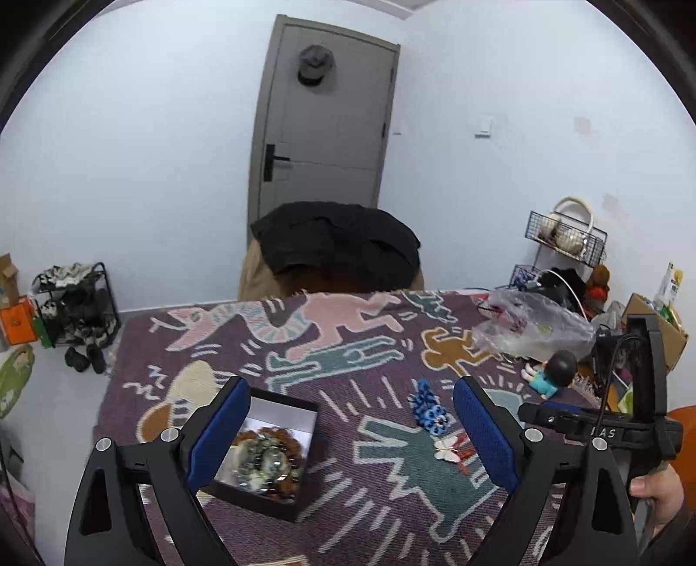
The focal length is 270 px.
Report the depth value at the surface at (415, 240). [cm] Looks like 80.9cm.
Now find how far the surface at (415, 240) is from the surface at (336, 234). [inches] About 10.2in.
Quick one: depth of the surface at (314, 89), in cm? 124.6cm, roughly.
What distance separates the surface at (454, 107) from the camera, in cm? I'd say 102.1cm.
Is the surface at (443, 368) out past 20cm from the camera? yes
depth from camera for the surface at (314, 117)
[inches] 53.1in.
